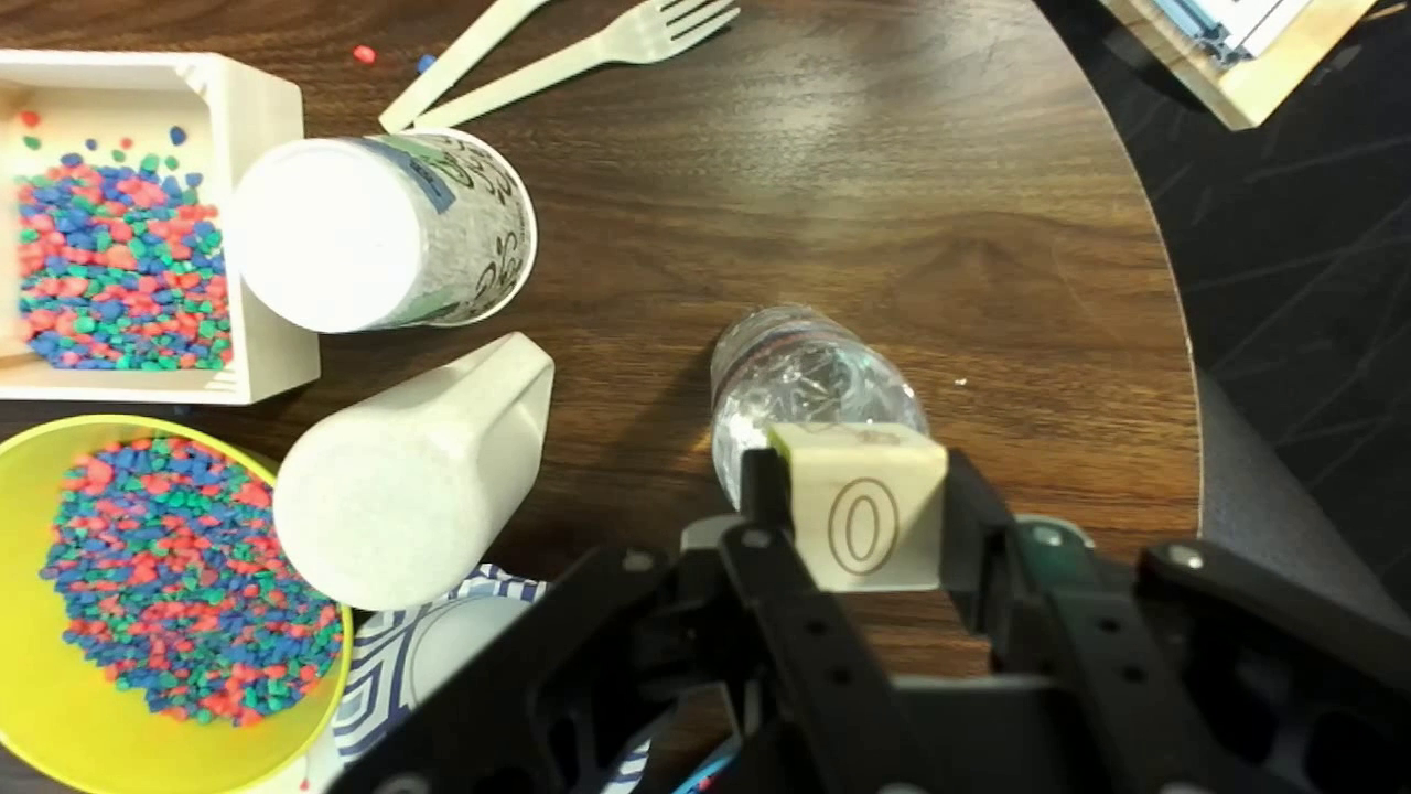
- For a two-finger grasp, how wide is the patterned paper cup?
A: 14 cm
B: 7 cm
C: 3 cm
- B
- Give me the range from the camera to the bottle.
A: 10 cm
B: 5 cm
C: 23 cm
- C
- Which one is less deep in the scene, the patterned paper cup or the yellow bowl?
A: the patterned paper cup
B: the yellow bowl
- A
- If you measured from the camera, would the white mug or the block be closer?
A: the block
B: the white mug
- A
